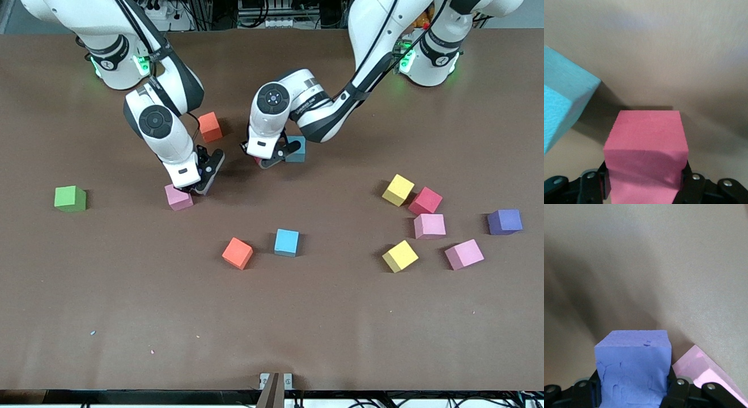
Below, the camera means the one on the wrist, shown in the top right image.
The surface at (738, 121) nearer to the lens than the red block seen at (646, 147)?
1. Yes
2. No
2.
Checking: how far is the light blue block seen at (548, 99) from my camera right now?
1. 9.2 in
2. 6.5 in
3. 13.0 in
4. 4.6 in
4.
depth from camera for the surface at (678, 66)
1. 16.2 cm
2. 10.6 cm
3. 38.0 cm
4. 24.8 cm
1.
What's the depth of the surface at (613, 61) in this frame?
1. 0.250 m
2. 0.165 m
2.
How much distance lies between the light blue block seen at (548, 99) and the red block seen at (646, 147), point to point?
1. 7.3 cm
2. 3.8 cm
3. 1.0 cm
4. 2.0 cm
1.
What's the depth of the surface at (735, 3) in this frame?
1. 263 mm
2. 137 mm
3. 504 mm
2.
